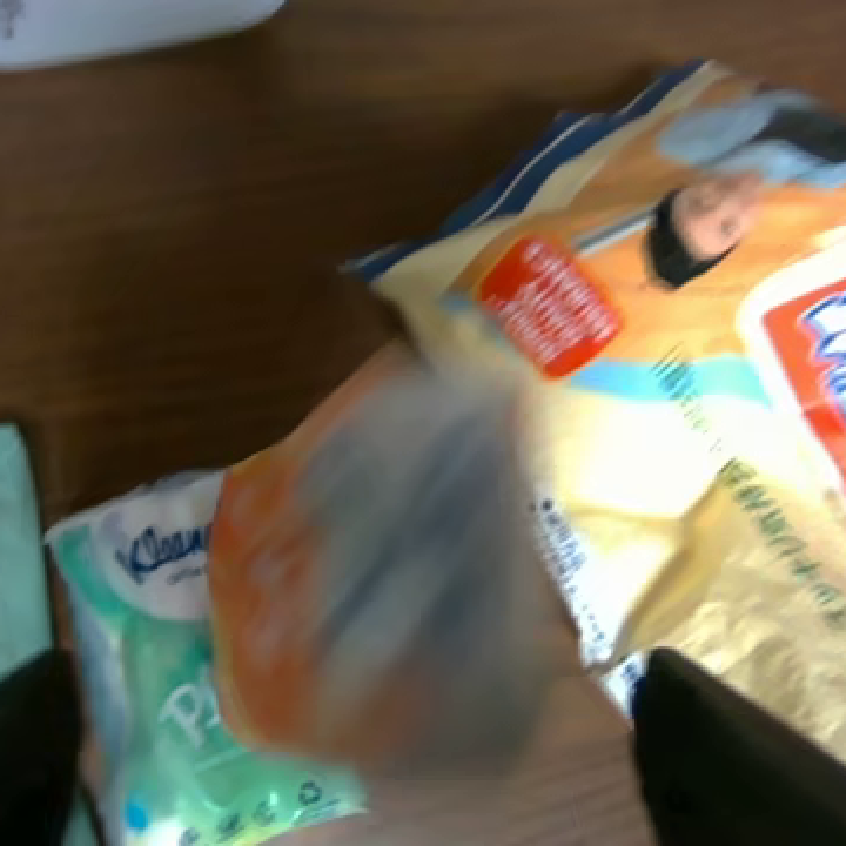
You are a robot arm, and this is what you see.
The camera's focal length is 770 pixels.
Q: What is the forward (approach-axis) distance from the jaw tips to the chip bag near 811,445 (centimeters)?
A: Roughly 7.6 centimetres.
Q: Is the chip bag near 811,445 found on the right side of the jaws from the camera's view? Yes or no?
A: Yes
